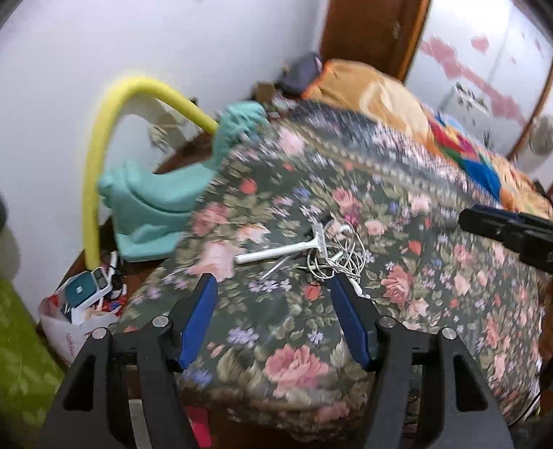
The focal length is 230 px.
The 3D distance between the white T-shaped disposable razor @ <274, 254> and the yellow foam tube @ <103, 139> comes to 66 cm.
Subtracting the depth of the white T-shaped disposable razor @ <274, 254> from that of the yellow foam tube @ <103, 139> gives 26 cm.
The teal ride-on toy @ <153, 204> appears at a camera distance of 58 cm.
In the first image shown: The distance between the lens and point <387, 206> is 35 cm.
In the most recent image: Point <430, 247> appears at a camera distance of 31 cm.
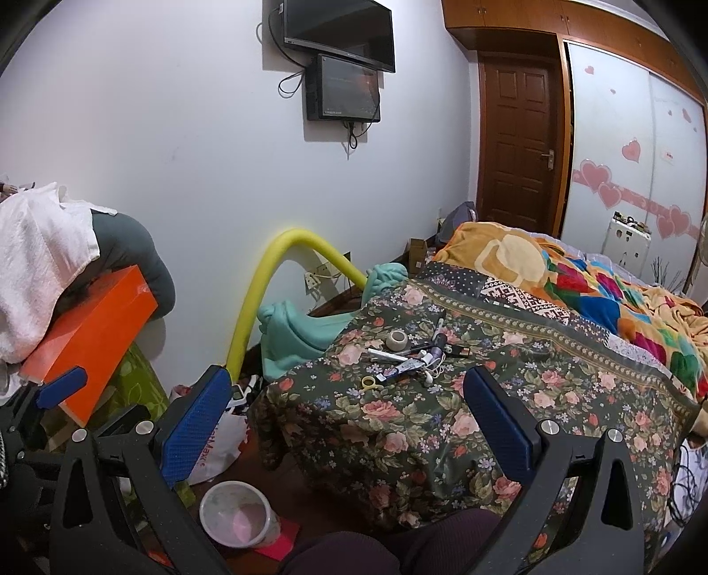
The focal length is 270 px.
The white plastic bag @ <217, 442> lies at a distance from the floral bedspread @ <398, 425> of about 64 cm.
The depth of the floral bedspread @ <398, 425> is 36 cm.
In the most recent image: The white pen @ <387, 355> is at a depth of 47 cm.
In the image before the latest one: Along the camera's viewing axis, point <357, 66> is 53 cm out.
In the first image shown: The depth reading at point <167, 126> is 81 cm.
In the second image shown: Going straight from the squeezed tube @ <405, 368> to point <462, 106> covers 265 cm.
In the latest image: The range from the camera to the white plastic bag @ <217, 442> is 68 cm.
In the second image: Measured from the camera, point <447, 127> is 185 cm away.
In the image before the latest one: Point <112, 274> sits 61 cm from the camera.
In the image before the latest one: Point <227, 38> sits 83 cm from the camera.
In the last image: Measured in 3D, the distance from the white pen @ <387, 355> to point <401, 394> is 8 cm.
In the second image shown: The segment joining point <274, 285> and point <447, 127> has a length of 192 cm.
